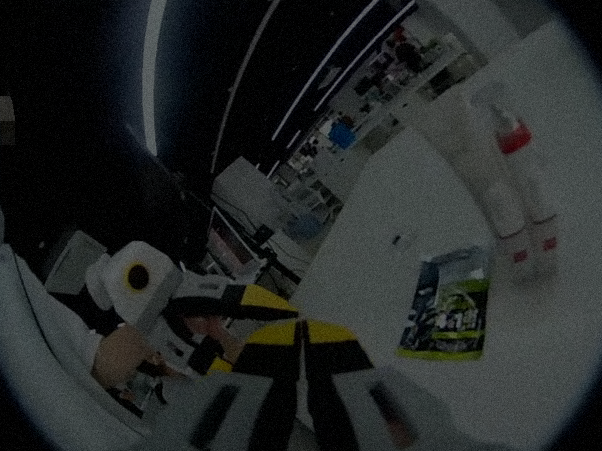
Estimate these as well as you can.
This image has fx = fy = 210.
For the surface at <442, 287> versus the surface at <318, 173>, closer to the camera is the surface at <442, 287>.
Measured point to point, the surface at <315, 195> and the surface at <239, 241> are 3.026 meters apart.
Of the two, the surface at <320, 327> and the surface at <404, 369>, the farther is the surface at <404, 369>.
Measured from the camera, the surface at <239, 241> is 0.680 meters away.
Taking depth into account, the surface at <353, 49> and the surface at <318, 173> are 3.872 meters apart.
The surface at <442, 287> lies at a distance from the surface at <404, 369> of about 0.112 meters.
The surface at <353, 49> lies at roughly 3.822 meters from the camera.
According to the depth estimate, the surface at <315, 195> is 3.617 meters from the camera.
